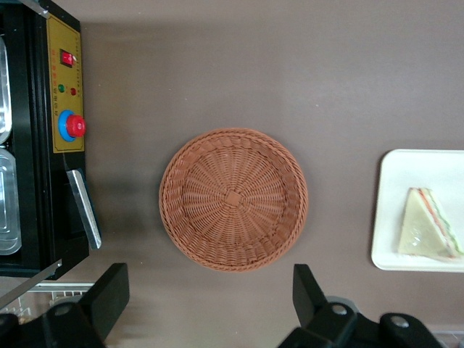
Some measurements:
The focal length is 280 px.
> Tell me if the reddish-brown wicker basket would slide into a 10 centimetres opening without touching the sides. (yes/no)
no
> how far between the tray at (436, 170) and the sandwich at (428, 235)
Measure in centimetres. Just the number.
14.4
